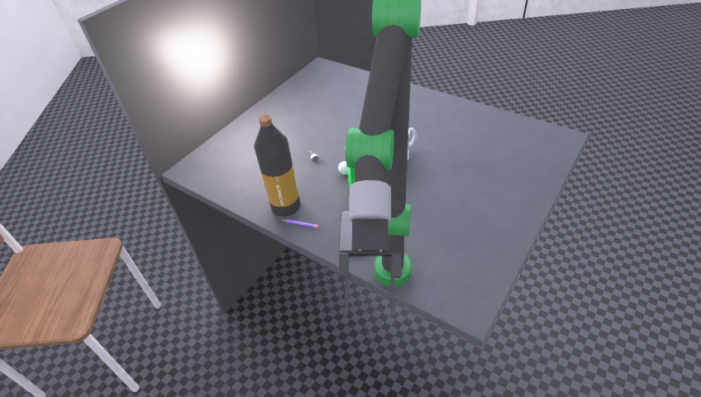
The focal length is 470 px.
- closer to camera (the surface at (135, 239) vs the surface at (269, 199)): the surface at (269, 199)
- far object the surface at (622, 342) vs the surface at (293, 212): the surface at (622, 342)
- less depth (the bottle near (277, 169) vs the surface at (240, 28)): the bottle near (277, 169)
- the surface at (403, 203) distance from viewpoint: 1.0 m
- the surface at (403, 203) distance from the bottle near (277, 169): 0.4 m
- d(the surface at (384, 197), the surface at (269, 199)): 0.6 m
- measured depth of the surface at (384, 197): 0.8 m
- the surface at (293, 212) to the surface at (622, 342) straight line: 1.5 m
